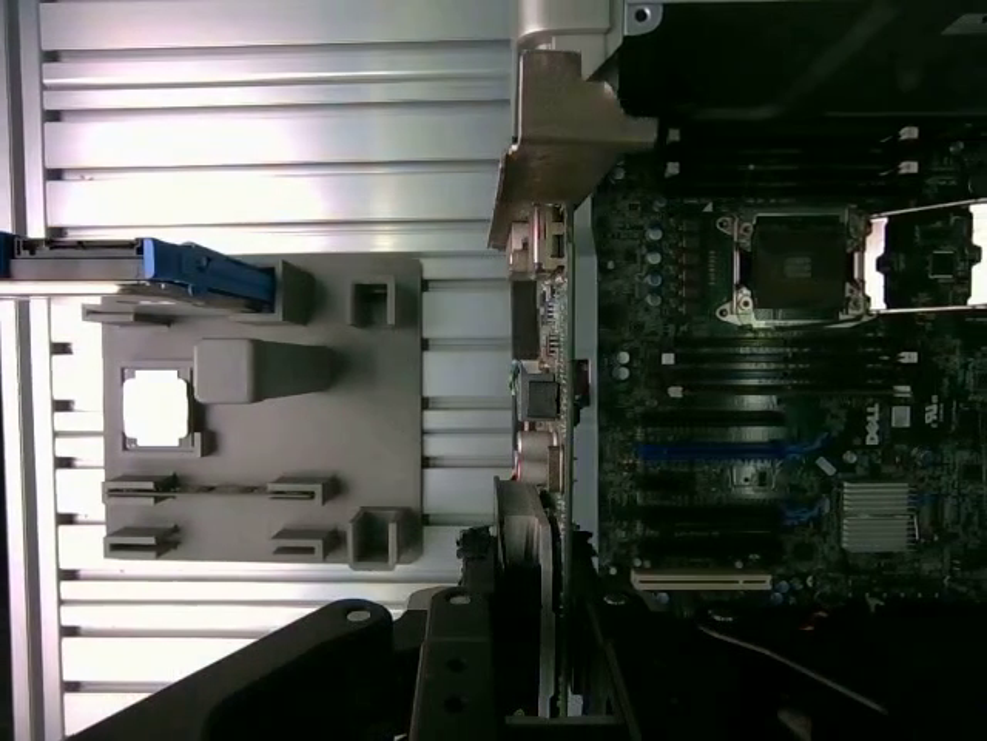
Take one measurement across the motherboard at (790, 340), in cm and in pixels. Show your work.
Physical span ≈ 29.9 cm
Opposite edges: (788, 131), (794, 602)
Apparent span = √((794 - 788)² + (602 - 131)²) = 471 px
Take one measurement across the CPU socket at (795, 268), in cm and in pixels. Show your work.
Physical span ≈ 7.8 cm
Opposite edges: (734, 268), (862, 268)
Apparent span = 862 - 734 = 128 px
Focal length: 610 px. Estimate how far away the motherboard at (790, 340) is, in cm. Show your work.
Distance = focal length × physical span / apparent span = 610 × 29.9 / 471 = 38.7 cm
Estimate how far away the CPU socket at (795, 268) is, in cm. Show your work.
Distance = focal length × physical span / apparent span = 610 × 7.8 / 128 = 37.2 cm
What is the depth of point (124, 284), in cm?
26.2
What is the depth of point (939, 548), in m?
0.385
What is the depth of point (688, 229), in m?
0.378
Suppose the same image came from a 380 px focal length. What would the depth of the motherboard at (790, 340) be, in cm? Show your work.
Distance = focal length × physical span / apparent span = 380 × 29.9 / 471 = 24.1 cm
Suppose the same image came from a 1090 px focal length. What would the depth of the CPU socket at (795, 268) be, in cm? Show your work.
Distance = focal length × physical span / apparent span = 1090 × 7.8 / 128 = 66.4 cm
